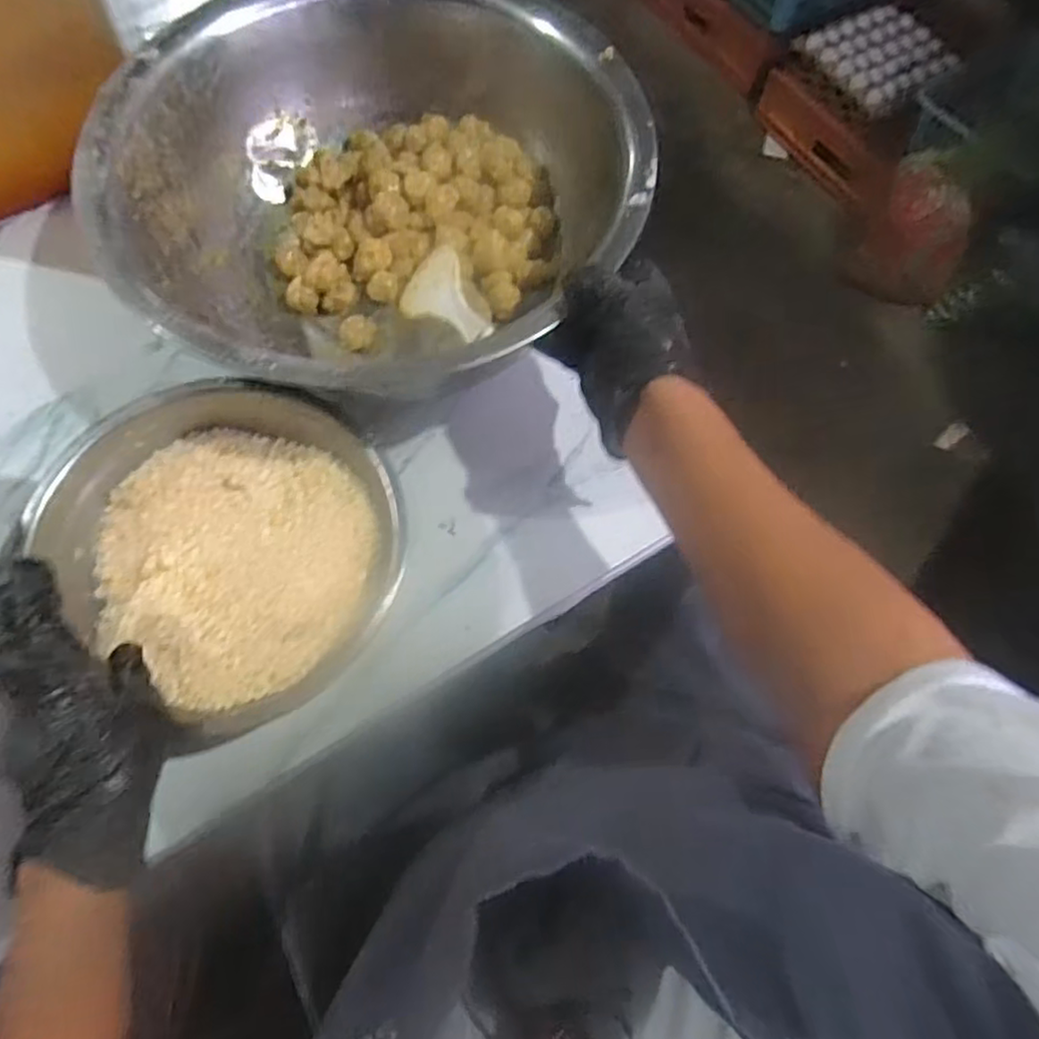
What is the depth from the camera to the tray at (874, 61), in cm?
145.3
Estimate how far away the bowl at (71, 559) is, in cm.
45.5
